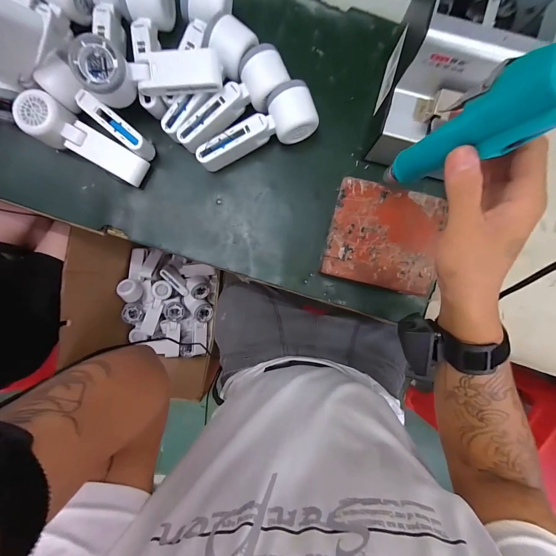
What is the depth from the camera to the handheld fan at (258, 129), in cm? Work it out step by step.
Edges: (207, 170), (310, 93)
Real span parallel to the image plane ≈ 17.6 cm
Apparent span = √((310 - 207)² + (170 - 93)²) = 129 px
Focal length ≈ 270 px
Distance from the camera = focal length × real span / apparent span = 270 × 17.6 / 129 = 36.8 cm
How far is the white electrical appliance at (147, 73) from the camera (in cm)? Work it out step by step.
Edges: (70, 65), (222, 85)
Real span parallel to the image plane ≈ 19.4 cm
Apparent span = √((222 - 70)² + (85 - 65)²) = 153 px
Distance from the camera = focal length × real span / apparent span = 270 × 19.4 / 153 = 34.2 cm
